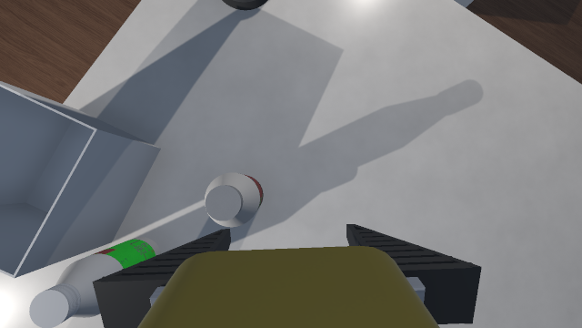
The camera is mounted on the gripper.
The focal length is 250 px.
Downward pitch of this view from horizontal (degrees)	84
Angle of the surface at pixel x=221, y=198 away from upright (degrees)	90
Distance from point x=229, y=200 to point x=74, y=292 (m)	0.153
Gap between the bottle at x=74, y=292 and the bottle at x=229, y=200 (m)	0.106
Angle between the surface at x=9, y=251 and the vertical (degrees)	0
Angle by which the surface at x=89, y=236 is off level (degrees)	90
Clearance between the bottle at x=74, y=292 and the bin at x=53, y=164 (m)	0.015
